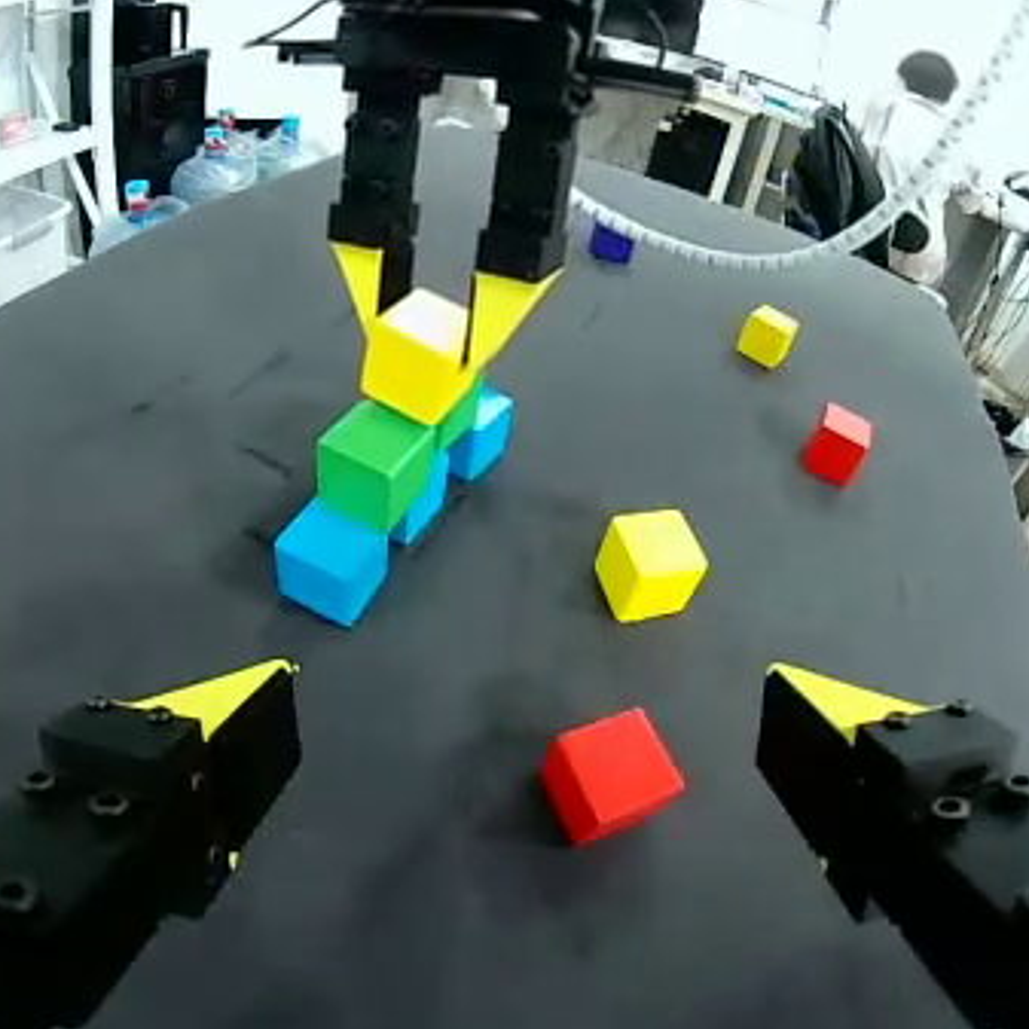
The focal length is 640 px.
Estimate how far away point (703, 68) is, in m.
2.450
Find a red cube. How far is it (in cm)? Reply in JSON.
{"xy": [609, 767], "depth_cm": 16.8}
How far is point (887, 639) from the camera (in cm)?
25.6
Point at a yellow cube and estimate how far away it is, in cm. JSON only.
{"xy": [651, 563], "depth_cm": 23.2}
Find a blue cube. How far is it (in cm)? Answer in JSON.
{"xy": [331, 563], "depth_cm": 20.5}
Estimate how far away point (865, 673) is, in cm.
24.0
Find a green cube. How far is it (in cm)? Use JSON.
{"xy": [370, 456], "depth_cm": 20.7}
